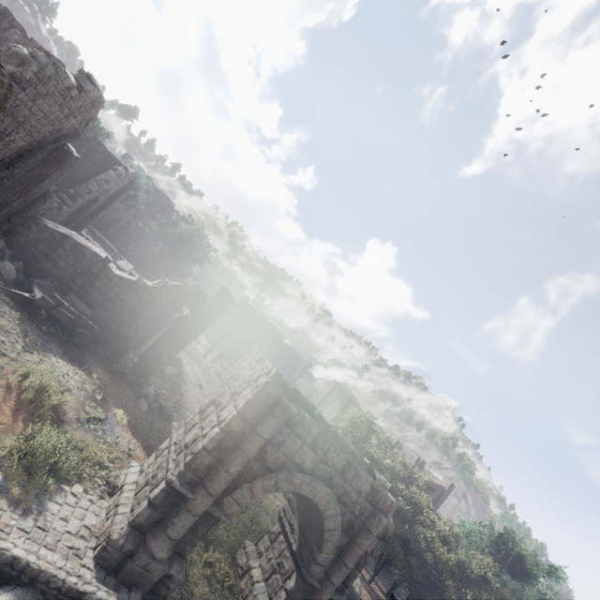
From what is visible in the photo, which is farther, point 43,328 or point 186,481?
point 43,328

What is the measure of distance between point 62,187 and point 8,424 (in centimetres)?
2059

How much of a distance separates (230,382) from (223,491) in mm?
3139

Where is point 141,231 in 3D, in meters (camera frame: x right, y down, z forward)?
(-22.03, -9.55, 41.59)

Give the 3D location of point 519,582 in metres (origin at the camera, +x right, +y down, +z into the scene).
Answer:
(18.06, 23.22, 24.64)

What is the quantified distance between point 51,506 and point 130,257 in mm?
37444

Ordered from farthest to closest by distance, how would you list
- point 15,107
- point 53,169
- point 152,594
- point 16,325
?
point 53,169, point 16,325, point 15,107, point 152,594

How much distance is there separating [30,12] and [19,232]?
341ft

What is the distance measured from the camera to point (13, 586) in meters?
5.73

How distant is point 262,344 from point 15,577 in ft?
180

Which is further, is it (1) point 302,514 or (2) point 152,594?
(1) point 302,514

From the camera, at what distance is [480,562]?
61.7ft

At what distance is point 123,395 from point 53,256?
768 centimetres

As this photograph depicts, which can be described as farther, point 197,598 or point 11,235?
point 11,235

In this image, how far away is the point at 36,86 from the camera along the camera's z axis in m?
8.45

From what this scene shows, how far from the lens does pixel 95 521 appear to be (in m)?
7.85

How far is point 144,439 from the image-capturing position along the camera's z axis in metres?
12.6

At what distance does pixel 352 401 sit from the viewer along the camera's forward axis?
160 ft

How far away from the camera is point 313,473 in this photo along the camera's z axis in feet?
30.6

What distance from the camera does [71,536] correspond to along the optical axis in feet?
23.3

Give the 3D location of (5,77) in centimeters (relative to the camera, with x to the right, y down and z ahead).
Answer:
(-735, -555, 748)

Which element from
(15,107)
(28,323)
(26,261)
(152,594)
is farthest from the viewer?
(26,261)

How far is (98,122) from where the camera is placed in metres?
41.0
